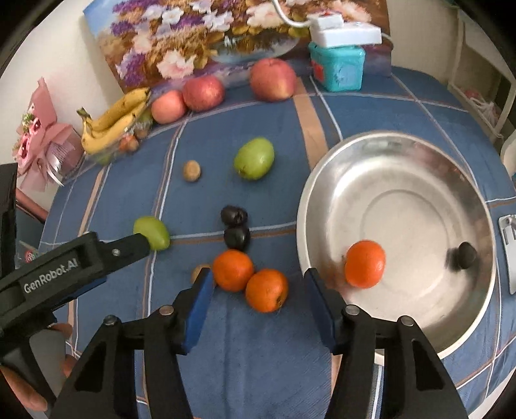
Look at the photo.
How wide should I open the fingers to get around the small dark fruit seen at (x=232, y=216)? ~2.5 cm.
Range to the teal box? ~21.1 cm.
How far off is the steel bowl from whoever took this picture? ~17.4 cm.
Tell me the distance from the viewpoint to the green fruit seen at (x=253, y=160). ~19.2 cm.
